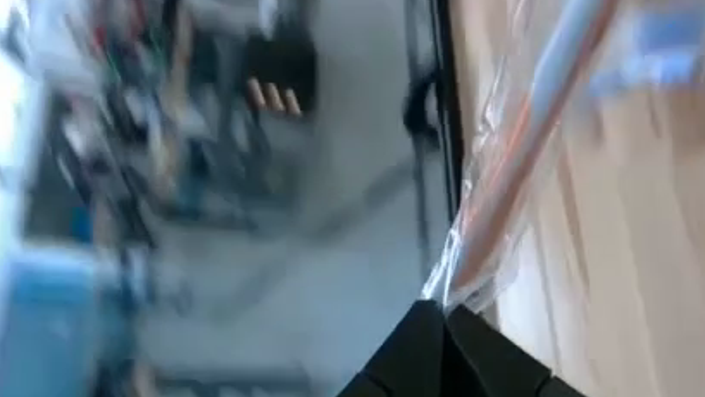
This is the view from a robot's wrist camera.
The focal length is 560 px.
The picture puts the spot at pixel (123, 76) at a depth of 11 ft.
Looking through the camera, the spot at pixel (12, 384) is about 9 ft away.
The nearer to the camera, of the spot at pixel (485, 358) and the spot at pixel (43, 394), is the spot at pixel (485, 358).
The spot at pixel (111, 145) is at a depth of 11 ft.
